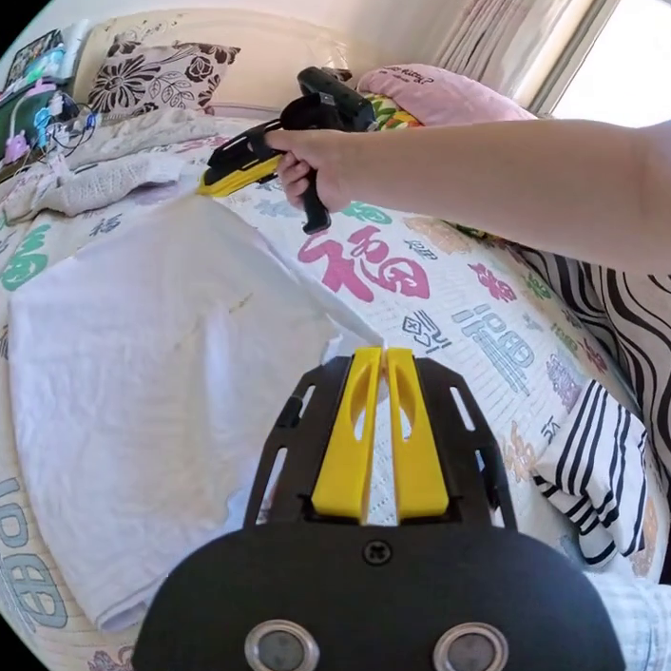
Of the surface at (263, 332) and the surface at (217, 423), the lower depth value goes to the surface at (217, 423).
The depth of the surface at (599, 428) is 213 millimeters.
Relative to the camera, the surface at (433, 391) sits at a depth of 90 millimeters.
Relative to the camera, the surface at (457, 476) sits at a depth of 61 millimeters.
